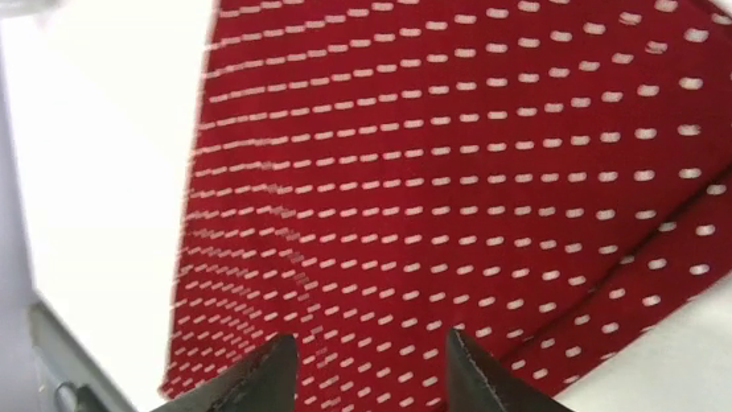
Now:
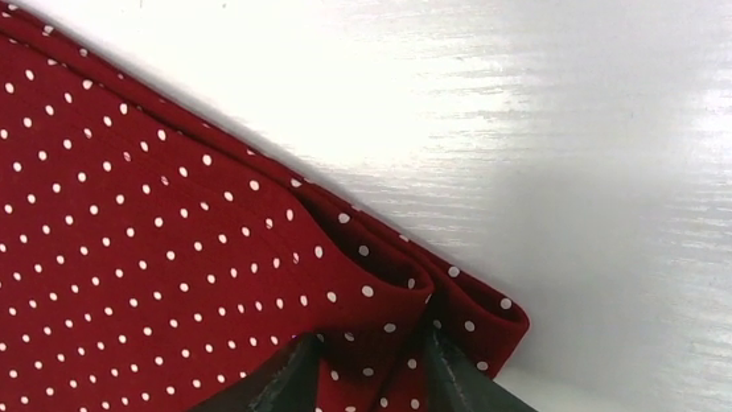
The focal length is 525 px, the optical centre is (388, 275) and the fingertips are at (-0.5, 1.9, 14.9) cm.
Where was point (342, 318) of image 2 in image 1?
[697, 108]
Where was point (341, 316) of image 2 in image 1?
[696, 106]
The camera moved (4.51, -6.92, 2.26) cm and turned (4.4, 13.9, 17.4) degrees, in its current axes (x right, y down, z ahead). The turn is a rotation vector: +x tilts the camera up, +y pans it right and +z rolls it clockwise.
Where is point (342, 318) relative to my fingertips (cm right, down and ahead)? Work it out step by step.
Same point in image 1: (697, 108)
Lens distortion: small
Corrected for the turn = (697, 108) rotated by (-4.4, -13.9, -17.4) degrees = (492, 107)
Shift in y = 107 - 318 = -211 px
Pixels from centre = 107 - 275 = -168 px
Depth = (focal length · move down - pixels from centre · move ahead) / shift = (525 · (-6.92) - (-168) · 2.26) / (-211) = (-3633 - (-379.68)) / (-211) = -3253.32 / (-211) = 15.4 cm
Right of the camera = (x - centre x) · depth / focal length = (342 - 388) · 15.4 / 525 = -1.3 cm
Down from the camera = (y - centre y) · depth / focal length = (318 - 275) · 15.4 / 525 = 1.3 cm
Offset = (right, down, depth) - fingertips = (-1.3, 1.3, 15.4) - (-0.5, 1.9, 14.9) = (-0.8, -0.6, 0.5) cm
Between the fingers? maybe
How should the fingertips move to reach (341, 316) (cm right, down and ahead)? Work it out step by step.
Same point in image 1: (696, 106)
Lens distortion: small
Corrected for the turn = (696, 106) rotated by (-4.4, -13.9, -17.4) degrees = (491, 106)
Shift in y = 106 - 316 = -210 px
Pixels from centre = 106 - 275 = -169 px
Depth = (focal length · move down - pixels from centre · move ahead) / shift = (525 · (-6.92) - (-169) · 2.26) / (-210) = (-3633 - (-381.94)) / (-210) = -3251.06 / (-210) = 15.5 cm
Right of the camera = (x - centre x) · depth / focal length = (341 - 388) · 15.5 / 525 = -1.4 cm
Down from the camera = (y - centre y) · depth / focal length = (316 - 275) · 15.5 / 525 = 1.2 cm
Offset = (right, down, depth) - fingertips = (-1.4, 1.2, 15.5) - (-0.5, 1.9, 14.9) = (-0.9, -0.7, 0.6) cm
Between the fingers? maybe
